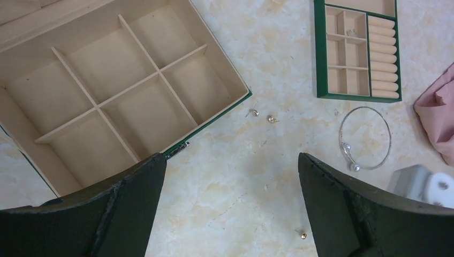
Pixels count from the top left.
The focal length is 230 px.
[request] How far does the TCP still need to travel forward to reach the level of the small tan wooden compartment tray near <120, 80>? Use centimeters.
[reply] That'd be 15.3 centimeters.
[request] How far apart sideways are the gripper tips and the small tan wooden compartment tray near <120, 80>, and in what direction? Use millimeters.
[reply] Estimate: 139 millimeters to the left.
